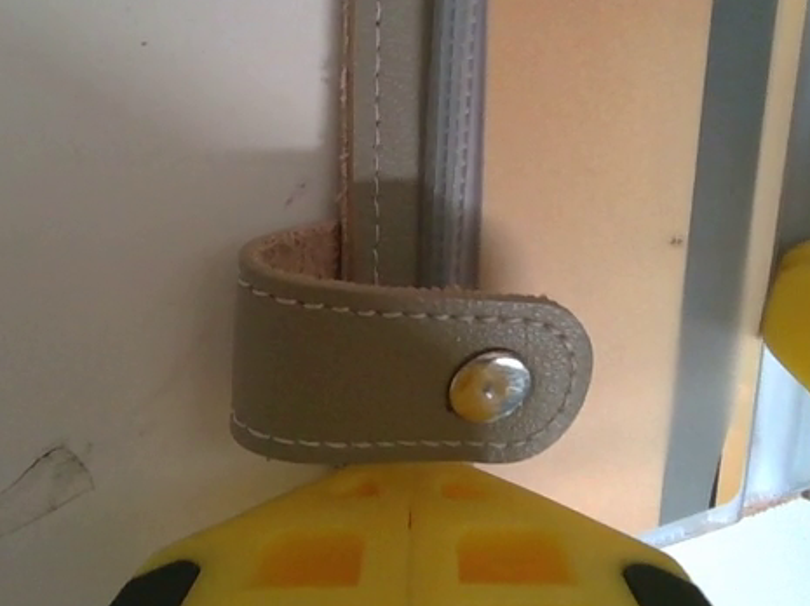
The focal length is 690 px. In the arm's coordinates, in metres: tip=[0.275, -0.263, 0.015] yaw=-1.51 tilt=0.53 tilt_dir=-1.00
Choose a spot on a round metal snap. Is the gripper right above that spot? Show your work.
Round metal snap: pixel (492, 387)
Going straight down, the gripper lands at: (393, 467)
Error right in the image ≈ 0.000 m
Error up in the image ≈ 0.022 m
Image right, in the arm's axes = (cos(yaw), sin(yaw)) = (cos(-1.51), sin(-1.51)) = (0.061, -0.998)
Image up, in the arm's axes = (-sin(yaw), cos(yaw)) = (0.998, 0.061)
Move = error right * image right + error up * image up = 0.000 * (0.061, -0.998) + 0.022 * (0.998, 0.061) = (0.022, 0.001) m
Target = tip + move = (0.275, -0.263) + (0.022, 0.001) = (0.297, -0.262) m
Length of the move = sqrt(0.022^2 + 0.001^2) = 0.022 m
Lined up (within 0.02 m)? 0.022 >= 0.02, so no
